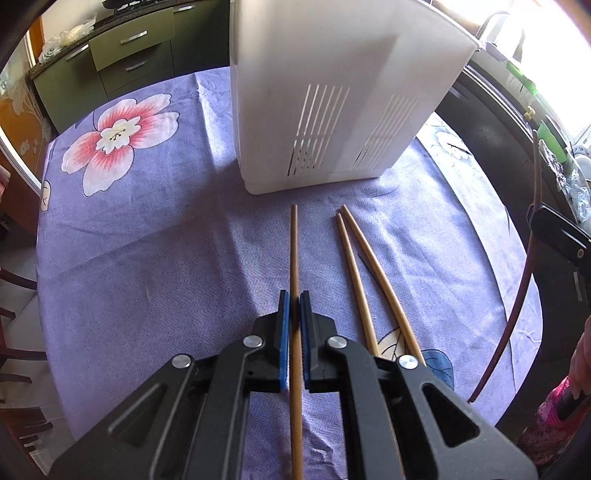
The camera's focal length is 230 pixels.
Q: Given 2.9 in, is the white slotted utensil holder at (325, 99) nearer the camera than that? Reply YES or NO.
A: NO
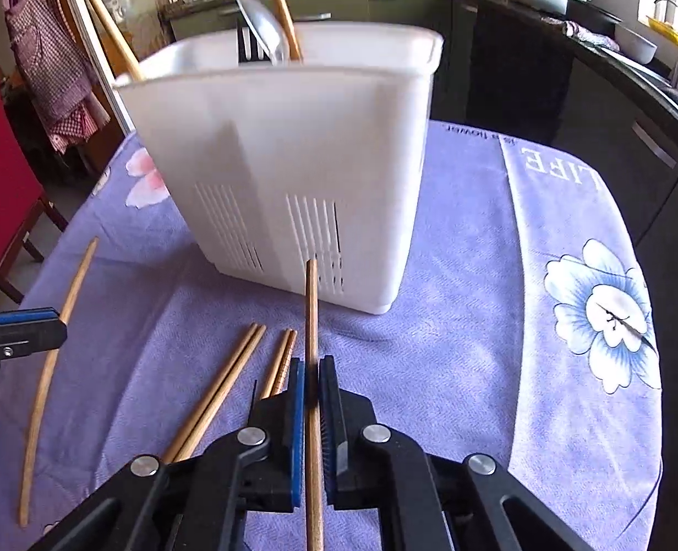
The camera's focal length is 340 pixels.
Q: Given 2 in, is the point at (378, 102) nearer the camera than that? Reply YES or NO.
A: NO
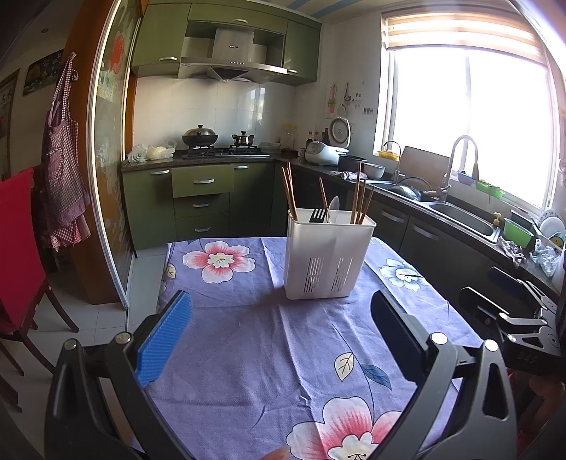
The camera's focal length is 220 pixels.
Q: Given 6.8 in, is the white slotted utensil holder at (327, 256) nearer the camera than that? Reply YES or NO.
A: NO
